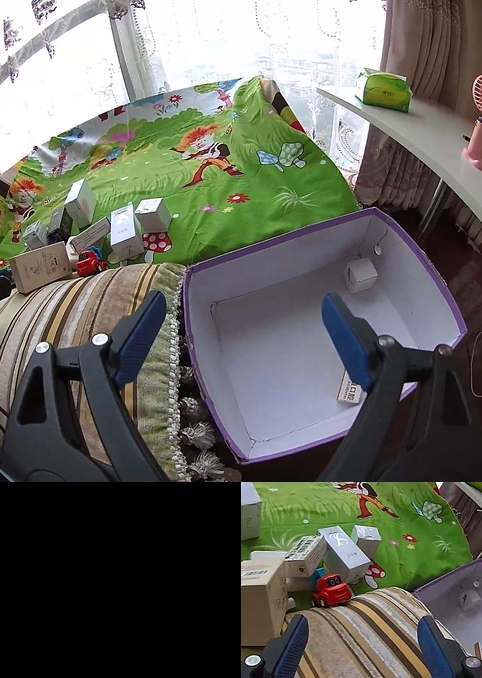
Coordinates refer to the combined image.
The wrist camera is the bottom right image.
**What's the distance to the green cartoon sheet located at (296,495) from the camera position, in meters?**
~0.412 m

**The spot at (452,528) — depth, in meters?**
~0.508 m

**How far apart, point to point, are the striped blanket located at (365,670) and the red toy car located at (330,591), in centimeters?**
~10.5 cm

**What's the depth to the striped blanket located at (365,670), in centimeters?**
~15.8 cm

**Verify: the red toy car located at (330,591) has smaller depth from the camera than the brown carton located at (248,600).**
Nope

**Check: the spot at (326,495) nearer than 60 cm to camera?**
Yep

